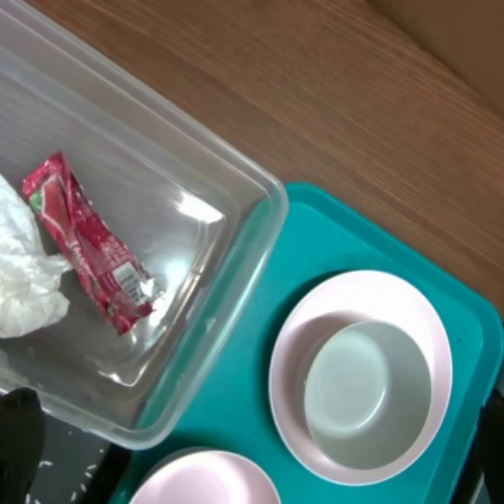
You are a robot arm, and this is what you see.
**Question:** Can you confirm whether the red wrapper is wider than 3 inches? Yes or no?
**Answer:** no

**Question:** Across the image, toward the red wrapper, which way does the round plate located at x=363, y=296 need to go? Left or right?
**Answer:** left

